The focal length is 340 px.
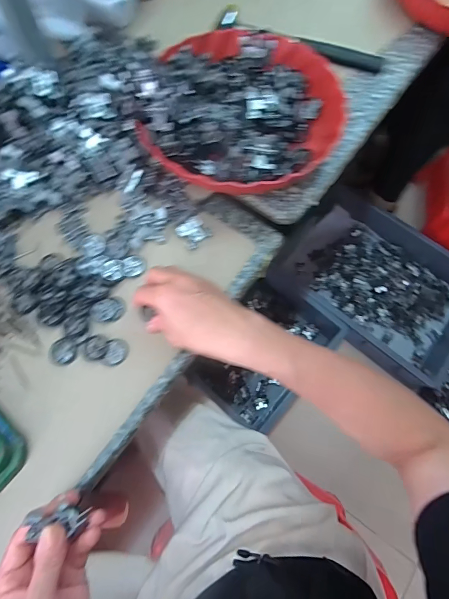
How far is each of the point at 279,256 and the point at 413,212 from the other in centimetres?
53.2

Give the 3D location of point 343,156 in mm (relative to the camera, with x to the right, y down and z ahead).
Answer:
(153, -184, 437)

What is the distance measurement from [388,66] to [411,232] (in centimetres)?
75.5

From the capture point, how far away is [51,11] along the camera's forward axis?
1.545 feet

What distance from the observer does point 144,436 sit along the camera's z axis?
0.552m

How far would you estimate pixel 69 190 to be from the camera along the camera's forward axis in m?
0.407

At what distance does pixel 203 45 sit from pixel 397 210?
3.469 ft

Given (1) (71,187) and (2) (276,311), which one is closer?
(1) (71,187)

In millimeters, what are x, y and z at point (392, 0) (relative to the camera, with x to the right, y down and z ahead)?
(267, -475, 540)

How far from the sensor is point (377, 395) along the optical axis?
11.94 inches

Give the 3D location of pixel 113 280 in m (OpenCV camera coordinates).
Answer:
(-0.125, -0.021, 0.384)

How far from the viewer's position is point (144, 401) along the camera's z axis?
351 millimetres

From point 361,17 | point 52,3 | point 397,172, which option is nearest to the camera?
point 52,3

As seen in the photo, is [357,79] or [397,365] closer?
[357,79]

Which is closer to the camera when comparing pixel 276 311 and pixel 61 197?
pixel 61 197

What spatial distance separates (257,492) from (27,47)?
612 mm

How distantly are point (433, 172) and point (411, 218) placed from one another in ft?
0.538

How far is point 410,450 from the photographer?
0.291 meters

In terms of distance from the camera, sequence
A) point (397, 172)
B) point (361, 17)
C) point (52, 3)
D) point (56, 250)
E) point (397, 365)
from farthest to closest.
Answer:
point (397, 172) → point (397, 365) → point (361, 17) → point (52, 3) → point (56, 250)

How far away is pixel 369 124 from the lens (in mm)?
455

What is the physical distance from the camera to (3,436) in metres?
0.315

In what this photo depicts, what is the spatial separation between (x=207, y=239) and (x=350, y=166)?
0.953m

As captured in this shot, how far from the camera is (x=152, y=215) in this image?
0.418 meters
